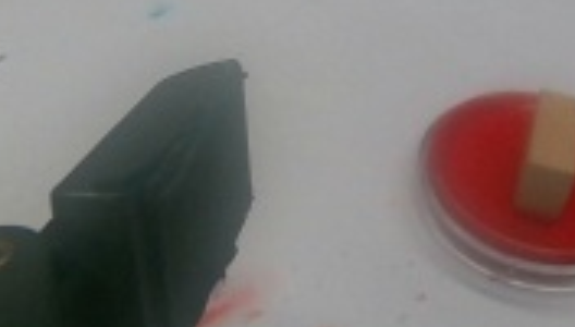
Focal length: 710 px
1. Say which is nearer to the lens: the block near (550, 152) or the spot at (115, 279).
spot at (115, 279)
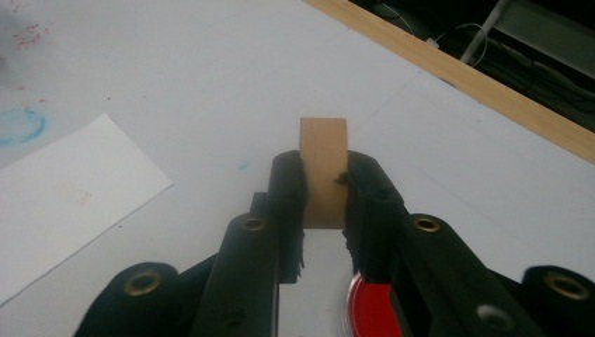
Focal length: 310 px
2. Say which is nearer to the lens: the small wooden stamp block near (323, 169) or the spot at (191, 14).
small wooden stamp block near (323, 169)
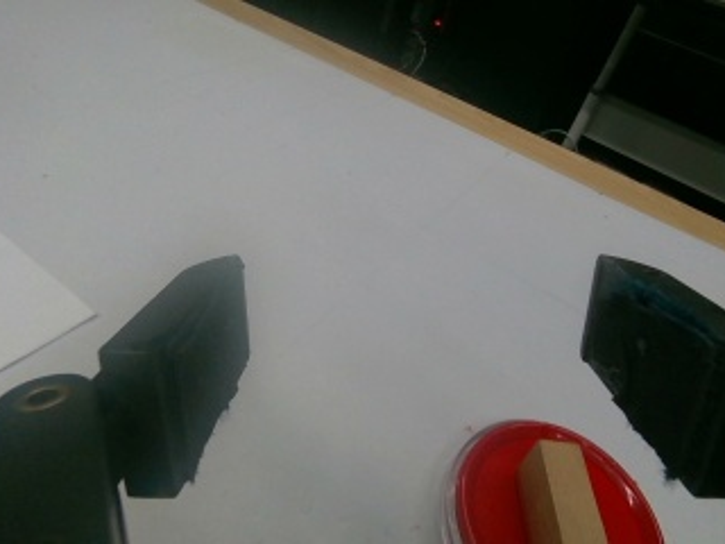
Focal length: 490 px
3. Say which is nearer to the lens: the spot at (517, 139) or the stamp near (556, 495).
stamp near (556, 495)
